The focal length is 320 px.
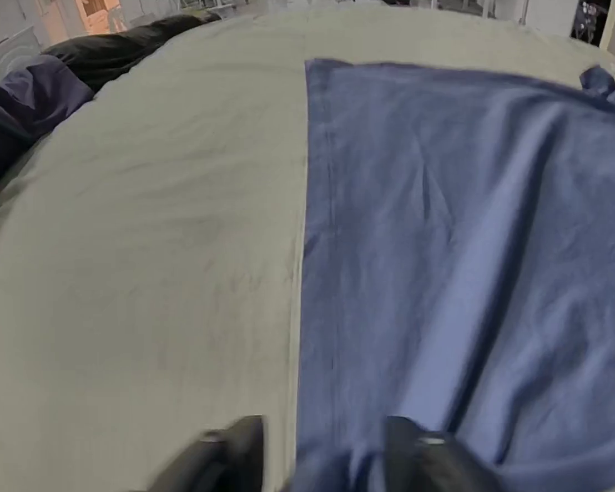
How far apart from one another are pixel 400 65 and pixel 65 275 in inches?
17.21

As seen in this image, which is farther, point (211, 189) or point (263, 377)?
point (211, 189)

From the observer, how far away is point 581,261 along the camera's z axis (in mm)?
165

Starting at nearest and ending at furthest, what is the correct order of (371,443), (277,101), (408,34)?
(371,443) → (277,101) → (408,34)

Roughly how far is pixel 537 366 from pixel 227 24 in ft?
3.21

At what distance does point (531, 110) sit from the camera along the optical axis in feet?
0.95

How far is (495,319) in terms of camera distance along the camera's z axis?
0.478 ft

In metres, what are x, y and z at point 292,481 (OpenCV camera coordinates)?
(-0.008, 0.100, 0.110)

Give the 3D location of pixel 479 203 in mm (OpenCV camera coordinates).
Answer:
(122, -33, 204)

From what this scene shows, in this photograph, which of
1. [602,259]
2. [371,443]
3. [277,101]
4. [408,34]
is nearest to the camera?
[371,443]

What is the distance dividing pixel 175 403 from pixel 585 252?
0.28 metres

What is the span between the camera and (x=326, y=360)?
0.14 meters

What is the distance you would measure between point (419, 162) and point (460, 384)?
0.561ft

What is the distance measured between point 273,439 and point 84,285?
0.17 m

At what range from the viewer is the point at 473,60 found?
0.41 metres

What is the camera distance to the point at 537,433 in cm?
10.5

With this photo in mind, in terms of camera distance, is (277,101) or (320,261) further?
(277,101)

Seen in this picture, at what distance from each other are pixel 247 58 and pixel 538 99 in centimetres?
42.2

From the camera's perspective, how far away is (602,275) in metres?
0.16

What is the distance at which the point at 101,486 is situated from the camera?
4.26 inches

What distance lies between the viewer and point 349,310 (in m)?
0.16

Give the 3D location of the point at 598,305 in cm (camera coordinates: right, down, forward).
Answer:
(18.5, 3.2, 14.2)
